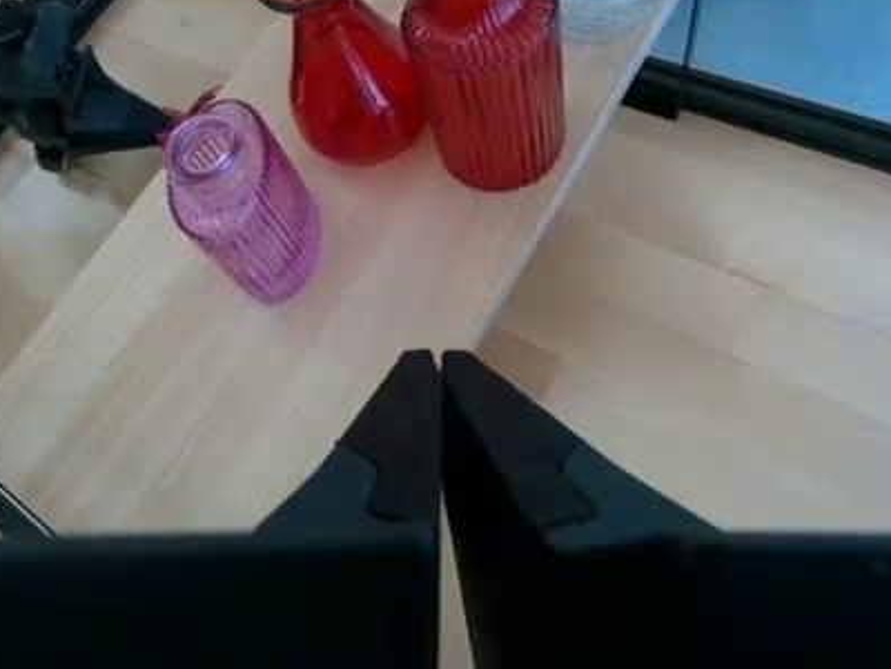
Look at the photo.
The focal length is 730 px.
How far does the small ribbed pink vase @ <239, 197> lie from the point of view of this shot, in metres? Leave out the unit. 0.284
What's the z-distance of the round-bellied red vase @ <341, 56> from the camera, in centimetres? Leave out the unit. 29.5
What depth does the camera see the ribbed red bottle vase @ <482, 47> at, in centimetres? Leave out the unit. 24.9
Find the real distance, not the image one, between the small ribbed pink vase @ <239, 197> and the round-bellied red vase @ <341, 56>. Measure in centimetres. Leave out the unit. 7.1
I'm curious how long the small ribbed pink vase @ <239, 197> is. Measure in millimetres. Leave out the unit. 90
